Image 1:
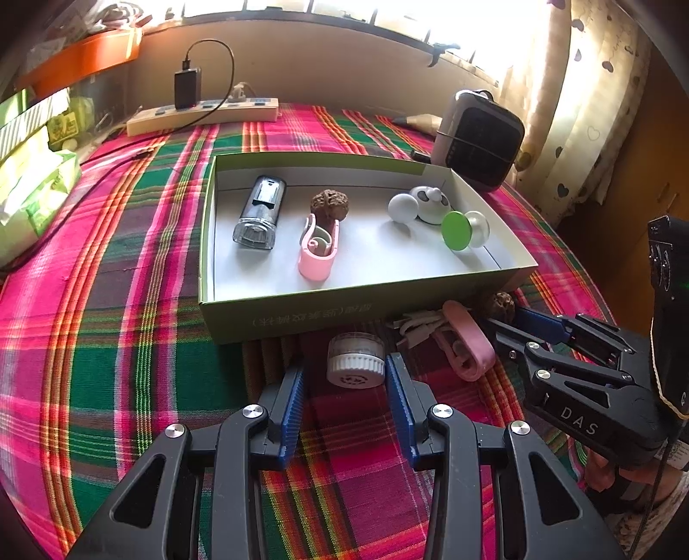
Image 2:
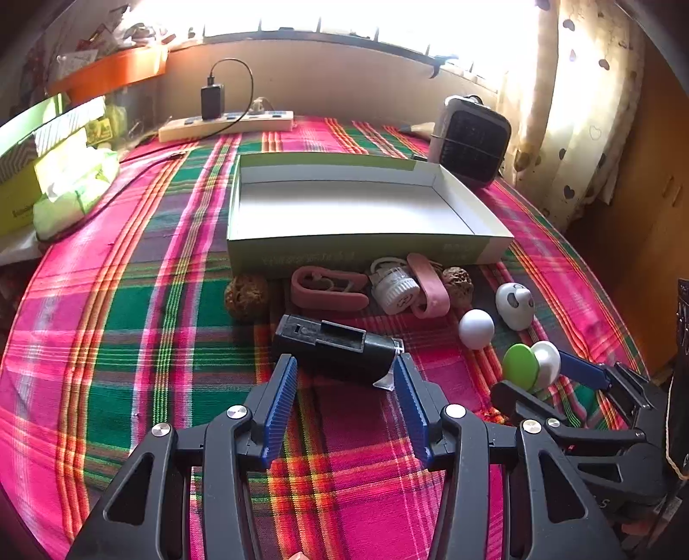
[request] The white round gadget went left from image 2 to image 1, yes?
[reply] yes
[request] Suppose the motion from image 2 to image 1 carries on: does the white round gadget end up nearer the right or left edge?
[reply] left
